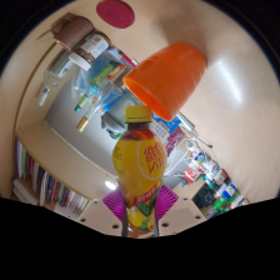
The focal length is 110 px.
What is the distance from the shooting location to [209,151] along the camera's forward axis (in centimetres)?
43.6

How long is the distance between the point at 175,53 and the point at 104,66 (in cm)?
35.3

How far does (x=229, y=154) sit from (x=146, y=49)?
0.37 metres

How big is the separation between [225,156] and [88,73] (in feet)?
1.98

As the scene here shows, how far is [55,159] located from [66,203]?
0.788 ft

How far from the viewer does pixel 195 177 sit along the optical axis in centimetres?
60.1

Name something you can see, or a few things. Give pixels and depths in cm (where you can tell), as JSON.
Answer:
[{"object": "yellow bottle", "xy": [140, 169]}, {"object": "orange cup", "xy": [165, 78], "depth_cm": 8.4}]

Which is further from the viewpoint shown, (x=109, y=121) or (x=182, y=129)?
(x=182, y=129)

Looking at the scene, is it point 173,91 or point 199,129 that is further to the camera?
point 199,129

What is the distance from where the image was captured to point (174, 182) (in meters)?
0.82

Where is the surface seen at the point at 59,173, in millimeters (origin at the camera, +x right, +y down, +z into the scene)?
(-303, 126, 307)

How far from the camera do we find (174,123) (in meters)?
0.42

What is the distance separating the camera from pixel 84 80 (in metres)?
0.33

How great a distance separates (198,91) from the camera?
18.5cm

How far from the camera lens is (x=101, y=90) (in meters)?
0.32

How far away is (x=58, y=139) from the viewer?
17.96 inches

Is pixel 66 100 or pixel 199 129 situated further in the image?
pixel 66 100

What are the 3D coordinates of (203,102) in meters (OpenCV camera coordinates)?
(0.139, -0.080, 0.204)
